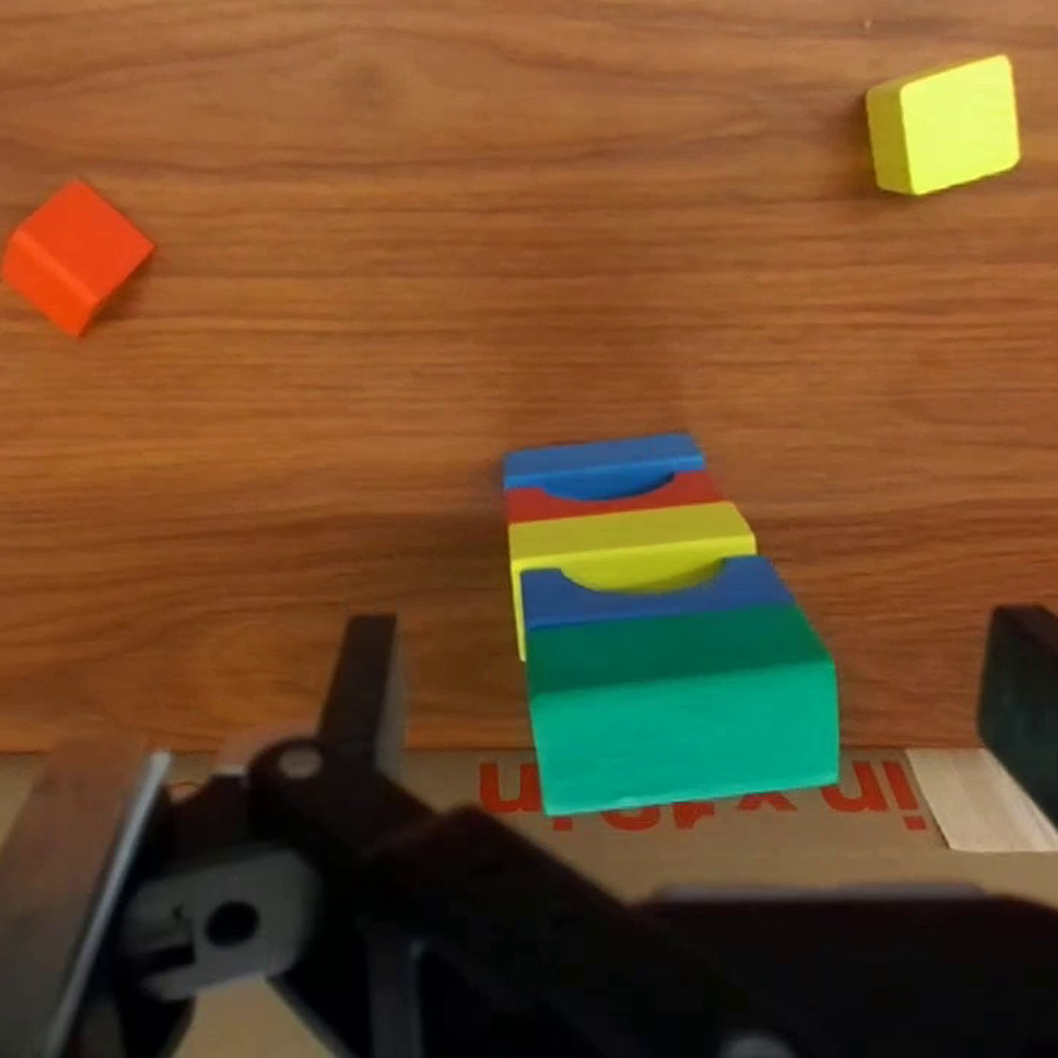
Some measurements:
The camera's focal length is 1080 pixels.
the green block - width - 38 mm
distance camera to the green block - 216 mm
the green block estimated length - 60 mm
